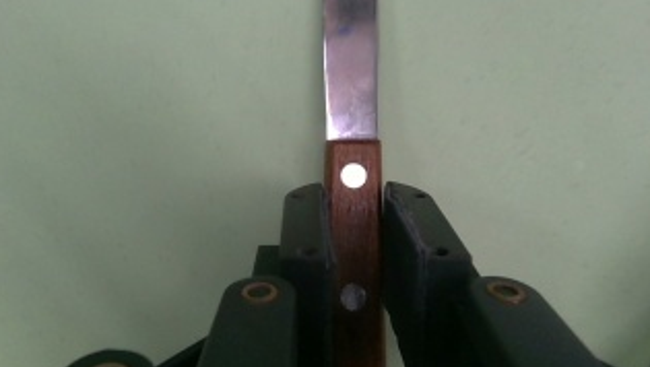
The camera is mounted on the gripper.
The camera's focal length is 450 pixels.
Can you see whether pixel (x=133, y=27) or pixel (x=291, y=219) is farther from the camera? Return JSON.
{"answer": "pixel (x=133, y=27)"}
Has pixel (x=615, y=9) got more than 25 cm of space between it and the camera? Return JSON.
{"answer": false}
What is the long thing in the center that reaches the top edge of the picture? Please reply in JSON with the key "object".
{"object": "a knife-like tool with a flat metal blade and a wooden handle"}
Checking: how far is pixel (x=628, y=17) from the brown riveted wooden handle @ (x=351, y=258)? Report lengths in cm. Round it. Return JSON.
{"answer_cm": 10}
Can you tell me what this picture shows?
A dark robotic gripper has its two jaws on either side of the brown wooden handle of a flat metal-bladed tool, against a pale green surface.
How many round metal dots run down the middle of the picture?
There are two round metal dots.
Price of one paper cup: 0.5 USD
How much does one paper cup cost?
One paper cup costs 0.5 USD.
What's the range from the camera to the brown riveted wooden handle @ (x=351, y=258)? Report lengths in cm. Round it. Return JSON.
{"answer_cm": 9}
